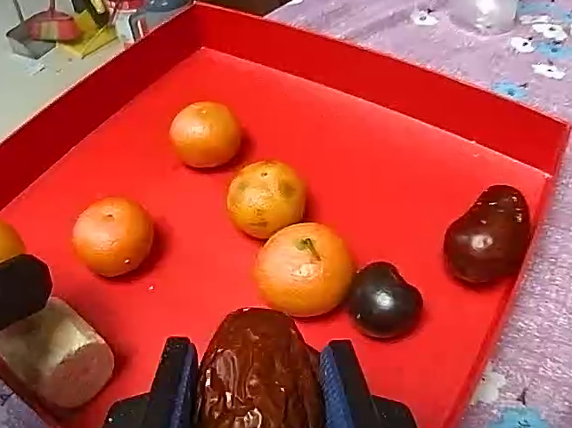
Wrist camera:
To bring the tangerine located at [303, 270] over to the wrinkled brown date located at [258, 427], does the robot need to move it down or up in the image? down
When the tangerine is the comparison point, does the wrinkled brown date sit farther from the camera or closer to it? closer
Is the tangerine less broad than 2 cm? Yes or no? no
